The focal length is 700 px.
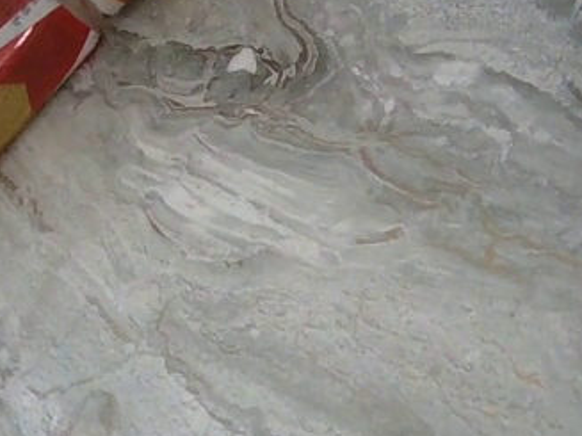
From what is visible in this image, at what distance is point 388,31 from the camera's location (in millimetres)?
376

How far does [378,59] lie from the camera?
1.226 ft

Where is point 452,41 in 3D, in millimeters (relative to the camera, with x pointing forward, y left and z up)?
(356, -84, 92)

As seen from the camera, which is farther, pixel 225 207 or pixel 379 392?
pixel 225 207

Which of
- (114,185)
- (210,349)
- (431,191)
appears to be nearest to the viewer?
(431,191)

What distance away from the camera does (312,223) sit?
358mm

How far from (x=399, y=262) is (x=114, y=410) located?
17.1 cm

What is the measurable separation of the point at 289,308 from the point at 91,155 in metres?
0.184

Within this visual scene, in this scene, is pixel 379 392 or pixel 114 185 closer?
pixel 379 392

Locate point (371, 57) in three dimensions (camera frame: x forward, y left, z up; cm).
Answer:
(37.6, -4.4, 8.8)

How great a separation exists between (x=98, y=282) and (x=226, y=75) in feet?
0.475

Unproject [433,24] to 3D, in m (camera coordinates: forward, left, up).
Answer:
(0.365, -0.076, 0.104)

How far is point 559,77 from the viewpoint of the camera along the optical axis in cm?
32.4

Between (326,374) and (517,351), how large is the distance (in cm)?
8.6

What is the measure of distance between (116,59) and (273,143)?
0.509ft

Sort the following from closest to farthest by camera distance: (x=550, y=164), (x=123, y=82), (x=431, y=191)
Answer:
1. (x=550, y=164)
2. (x=431, y=191)
3. (x=123, y=82)

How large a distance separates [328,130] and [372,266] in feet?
0.265

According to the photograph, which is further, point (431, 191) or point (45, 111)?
point (45, 111)

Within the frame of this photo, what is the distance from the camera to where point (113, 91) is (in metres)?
0.461

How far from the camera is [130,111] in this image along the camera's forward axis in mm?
447

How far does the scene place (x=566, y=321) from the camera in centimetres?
29.0

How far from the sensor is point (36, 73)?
45.6 centimetres

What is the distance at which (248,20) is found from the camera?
42.7 cm
